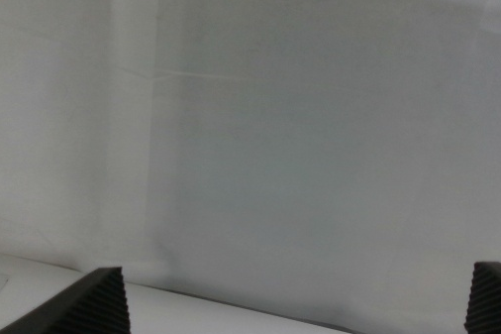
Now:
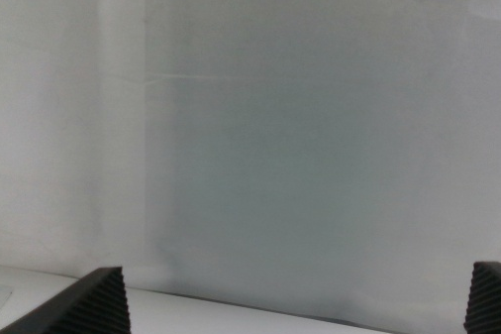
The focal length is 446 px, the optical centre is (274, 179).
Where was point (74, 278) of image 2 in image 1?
[72, 270]
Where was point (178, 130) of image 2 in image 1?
[184, 127]
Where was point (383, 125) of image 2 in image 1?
[389, 133]
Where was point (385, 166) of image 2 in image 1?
[388, 174]
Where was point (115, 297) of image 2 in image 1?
on the gripper
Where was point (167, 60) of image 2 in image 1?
[177, 58]
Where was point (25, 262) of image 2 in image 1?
[23, 250]
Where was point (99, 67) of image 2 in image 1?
[109, 61]
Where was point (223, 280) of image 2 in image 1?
[220, 280]
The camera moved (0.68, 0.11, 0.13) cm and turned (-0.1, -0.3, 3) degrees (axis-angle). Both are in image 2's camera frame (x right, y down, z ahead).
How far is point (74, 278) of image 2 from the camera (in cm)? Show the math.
In image 1: (72, 270)
Lens distortion: small
Corrected for the turn = (72, 270) rotated by (0.1, 0.3, -3) degrees = (80, 279)
Parallax in x = 80 - 74 = 6 px, too small to triangulate
Estimated depth ≈ 66.3 cm
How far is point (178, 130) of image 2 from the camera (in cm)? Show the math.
In image 1: (184, 127)
Lens distortion: small
Corrected for the turn = (184, 127) rotated by (0.1, 0.3, -3) degrees = (184, 131)
Parallax in x = 184 - 178 = 6 px, too small to triangulate
Estimated depth ≈ 54.6 cm
